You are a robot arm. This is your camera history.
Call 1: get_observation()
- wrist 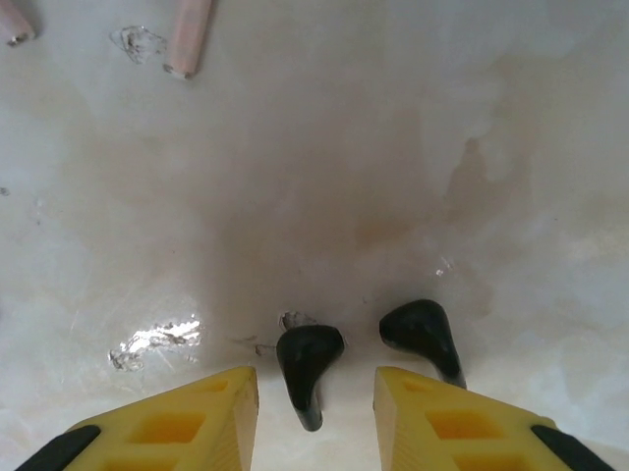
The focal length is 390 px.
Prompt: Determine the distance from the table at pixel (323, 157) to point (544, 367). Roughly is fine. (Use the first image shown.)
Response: 82 mm.

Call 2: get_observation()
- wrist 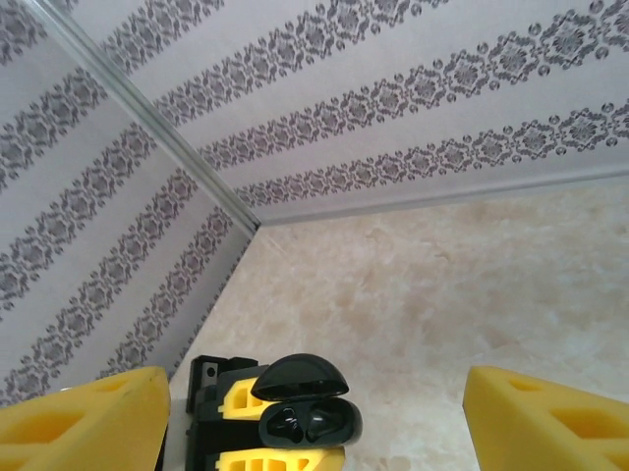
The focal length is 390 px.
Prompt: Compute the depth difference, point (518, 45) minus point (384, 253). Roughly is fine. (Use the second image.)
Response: -211 mm.

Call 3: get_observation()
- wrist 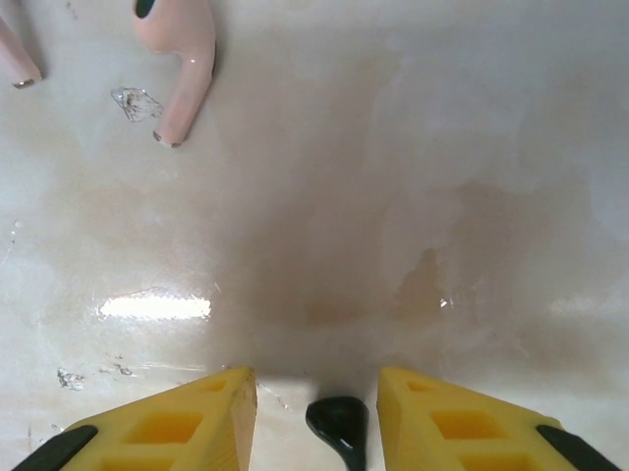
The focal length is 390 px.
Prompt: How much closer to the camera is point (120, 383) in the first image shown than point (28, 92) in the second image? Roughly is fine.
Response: 582 mm.

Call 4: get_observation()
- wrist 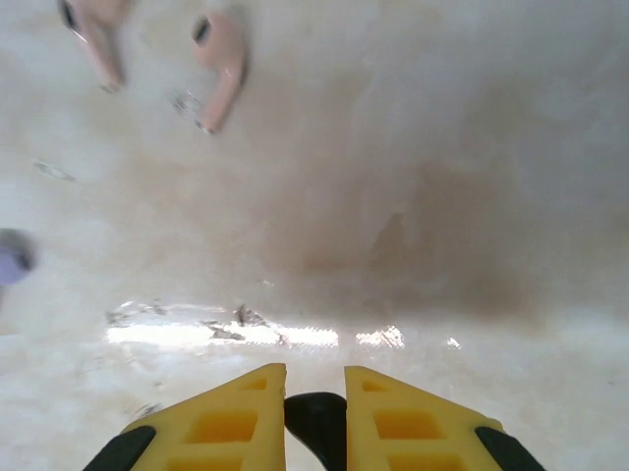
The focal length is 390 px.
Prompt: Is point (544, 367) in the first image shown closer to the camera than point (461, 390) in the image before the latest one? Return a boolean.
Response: False

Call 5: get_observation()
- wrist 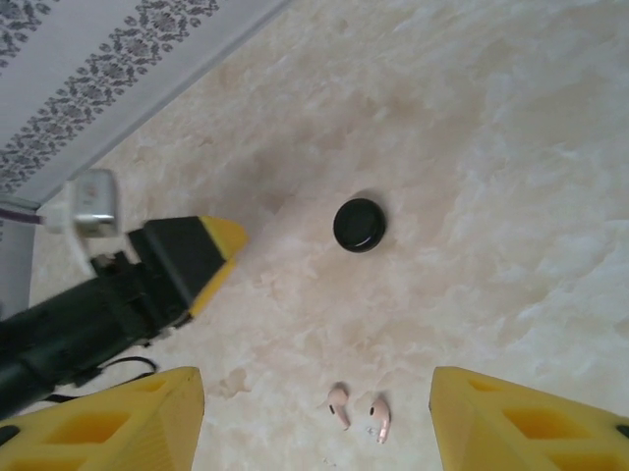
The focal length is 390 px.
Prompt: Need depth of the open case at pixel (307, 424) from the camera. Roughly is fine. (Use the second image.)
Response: 177 mm.

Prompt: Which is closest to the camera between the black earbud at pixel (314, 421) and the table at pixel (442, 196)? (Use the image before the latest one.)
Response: The black earbud.

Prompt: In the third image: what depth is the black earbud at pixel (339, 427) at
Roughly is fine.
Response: 99 mm.

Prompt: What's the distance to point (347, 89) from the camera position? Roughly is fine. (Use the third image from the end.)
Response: 83 mm.

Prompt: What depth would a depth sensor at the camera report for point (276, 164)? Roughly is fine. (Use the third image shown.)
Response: 88 mm.

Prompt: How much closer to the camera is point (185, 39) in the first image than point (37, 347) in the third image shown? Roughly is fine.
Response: 27 mm.

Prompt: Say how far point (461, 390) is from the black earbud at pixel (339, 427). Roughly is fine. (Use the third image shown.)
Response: 37 mm.

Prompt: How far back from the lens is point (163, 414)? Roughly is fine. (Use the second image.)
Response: 92 mm.

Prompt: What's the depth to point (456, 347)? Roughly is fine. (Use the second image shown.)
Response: 501 mm.

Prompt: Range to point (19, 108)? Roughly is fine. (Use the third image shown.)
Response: 86 mm.

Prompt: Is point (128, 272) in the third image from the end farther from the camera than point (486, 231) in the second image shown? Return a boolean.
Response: False

